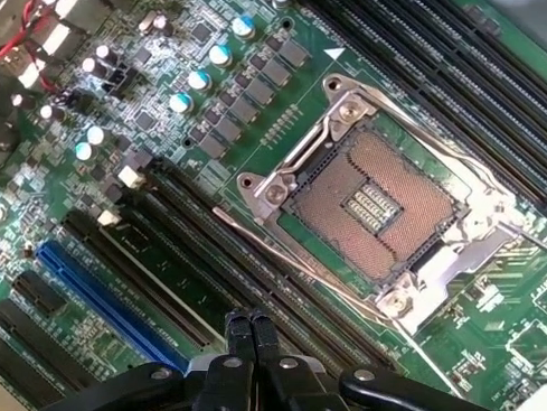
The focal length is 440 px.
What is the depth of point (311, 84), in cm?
18.9
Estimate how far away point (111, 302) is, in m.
0.207
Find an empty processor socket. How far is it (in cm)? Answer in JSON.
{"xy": [370, 206], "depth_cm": 19.0}
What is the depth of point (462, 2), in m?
0.175
